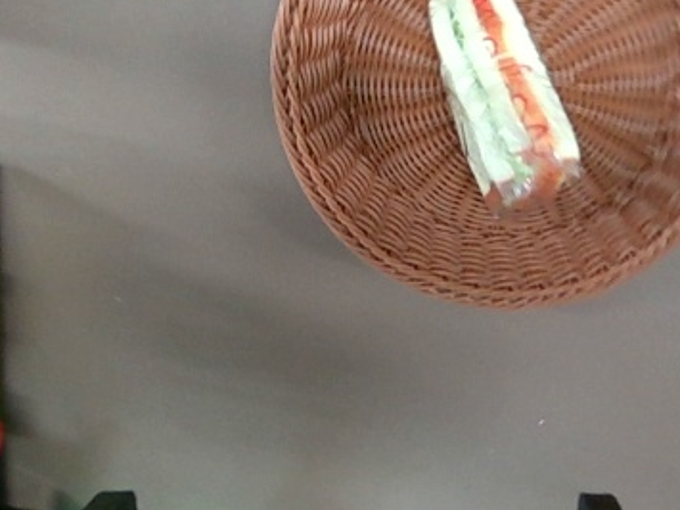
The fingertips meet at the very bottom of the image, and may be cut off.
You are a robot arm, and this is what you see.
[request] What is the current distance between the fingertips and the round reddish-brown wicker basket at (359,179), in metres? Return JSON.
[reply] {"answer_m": 0.358}
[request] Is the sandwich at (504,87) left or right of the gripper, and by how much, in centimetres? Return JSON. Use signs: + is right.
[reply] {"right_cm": 6.0}
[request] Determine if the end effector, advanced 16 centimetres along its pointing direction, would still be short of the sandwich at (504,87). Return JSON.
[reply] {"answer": true}
